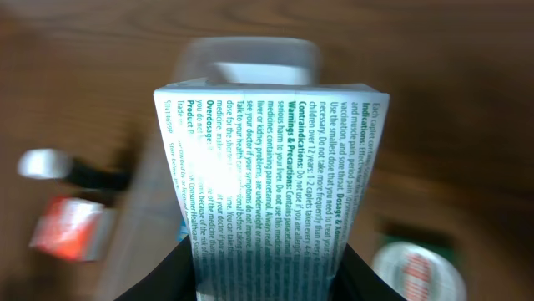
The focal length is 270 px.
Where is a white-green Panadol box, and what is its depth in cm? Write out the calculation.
Location: (271, 145)
Edge pixels: (176, 190), (364, 190)
Apparent size = 364 − 176 = 188 px
Physical size ≈ 4.8 cm
Depth = focal length × physical size ÷ apparent size = 270 × 4.8 ÷ 188 = 6.9 cm
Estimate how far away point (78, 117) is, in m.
0.450
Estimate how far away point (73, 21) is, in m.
0.548
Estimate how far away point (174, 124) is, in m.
0.065
